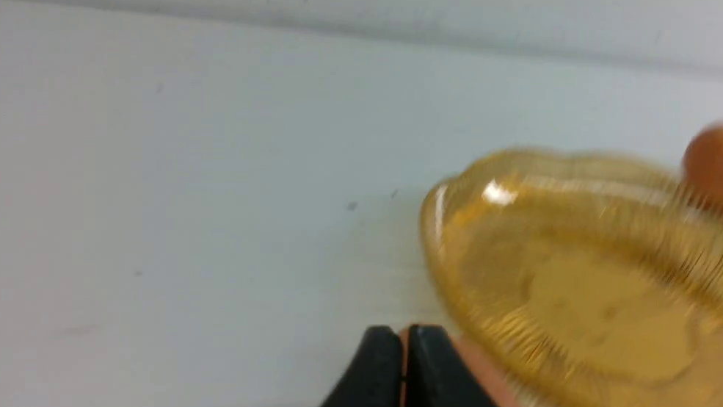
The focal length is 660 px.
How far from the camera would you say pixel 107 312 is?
338mm

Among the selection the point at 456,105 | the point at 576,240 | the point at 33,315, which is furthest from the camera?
the point at 456,105

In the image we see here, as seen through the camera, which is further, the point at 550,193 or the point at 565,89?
the point at 565,89

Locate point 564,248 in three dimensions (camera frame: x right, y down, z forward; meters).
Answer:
(0.134, 0.030, 0.432)

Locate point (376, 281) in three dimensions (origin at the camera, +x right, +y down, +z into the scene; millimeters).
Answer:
(9, 45, 388)

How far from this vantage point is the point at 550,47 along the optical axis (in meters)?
0.713

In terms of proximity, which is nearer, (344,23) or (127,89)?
(127,89)

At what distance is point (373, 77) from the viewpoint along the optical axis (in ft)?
2.051

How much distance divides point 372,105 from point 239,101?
0.112 metres

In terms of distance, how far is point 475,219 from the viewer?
42.5cm

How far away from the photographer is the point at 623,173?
0.460 meters

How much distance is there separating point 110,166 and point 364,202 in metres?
0.169

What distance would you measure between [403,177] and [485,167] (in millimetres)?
73

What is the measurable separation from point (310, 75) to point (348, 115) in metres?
0.079

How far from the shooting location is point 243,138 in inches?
19.67

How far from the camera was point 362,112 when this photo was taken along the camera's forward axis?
0.563 m

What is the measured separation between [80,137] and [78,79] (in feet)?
0.307

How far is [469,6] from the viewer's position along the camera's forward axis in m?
0.684

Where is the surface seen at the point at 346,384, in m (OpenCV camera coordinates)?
(-0.002, 0.025, 0.093)

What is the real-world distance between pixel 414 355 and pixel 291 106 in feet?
1.539

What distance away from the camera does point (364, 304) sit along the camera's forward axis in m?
0.371

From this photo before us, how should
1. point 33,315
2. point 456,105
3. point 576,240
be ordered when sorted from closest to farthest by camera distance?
point 33,315 → point 576,240 → point 456,105
